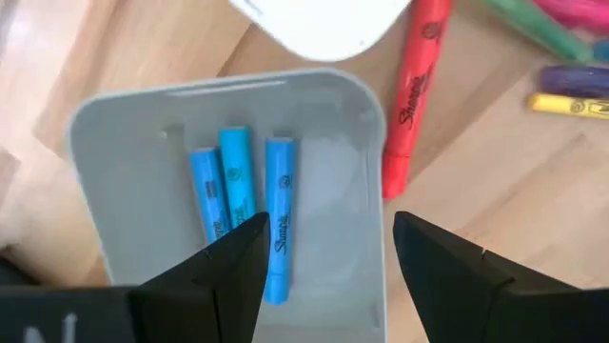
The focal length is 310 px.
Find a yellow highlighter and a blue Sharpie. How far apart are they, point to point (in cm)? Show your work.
Yellow highlighter: at (544, 103), depth ≈ 16.4 cm
Blue Sharpie: at (235, 134), depth ≈ 18.9 cm
Gap across the image ≈ 17.3 cm
Depth gap = 18.9 - 16.4 = 2.5 cm
Distance = √(gap across the image² + depth gap²) = √(17.3² + 2.5²) = 17.5 cm
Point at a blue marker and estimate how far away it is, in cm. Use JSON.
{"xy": [280, 146], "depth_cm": 18.6}
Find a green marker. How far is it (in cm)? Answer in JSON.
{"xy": [550, 37], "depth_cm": 15.3}
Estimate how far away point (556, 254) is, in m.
0.197
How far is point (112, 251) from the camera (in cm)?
15.3
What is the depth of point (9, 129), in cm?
23.9
